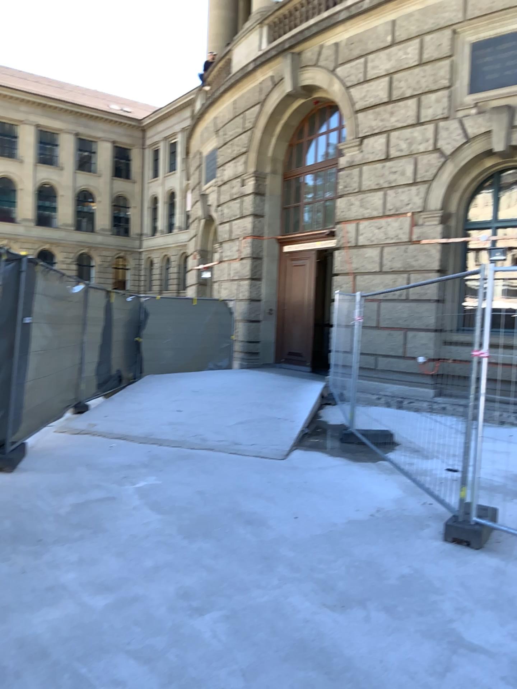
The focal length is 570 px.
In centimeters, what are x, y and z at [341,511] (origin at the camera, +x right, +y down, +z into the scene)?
(66, 135, 456)

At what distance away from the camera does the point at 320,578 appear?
3332 millimetres

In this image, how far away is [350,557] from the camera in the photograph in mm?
3674

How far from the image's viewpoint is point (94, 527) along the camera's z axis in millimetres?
3912

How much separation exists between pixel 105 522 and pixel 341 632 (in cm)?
196

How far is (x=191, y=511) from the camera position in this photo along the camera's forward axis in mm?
4340

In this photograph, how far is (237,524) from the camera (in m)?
4.11

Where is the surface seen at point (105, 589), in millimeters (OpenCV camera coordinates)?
(-821, 1312, 3043)

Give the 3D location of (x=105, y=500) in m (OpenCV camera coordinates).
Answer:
(-1.21, 1.24, 4.48)

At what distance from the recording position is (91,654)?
247 centimetres

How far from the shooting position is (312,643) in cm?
264

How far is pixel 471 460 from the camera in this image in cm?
412

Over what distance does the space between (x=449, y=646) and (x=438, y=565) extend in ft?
3.16

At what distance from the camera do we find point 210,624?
108 inches
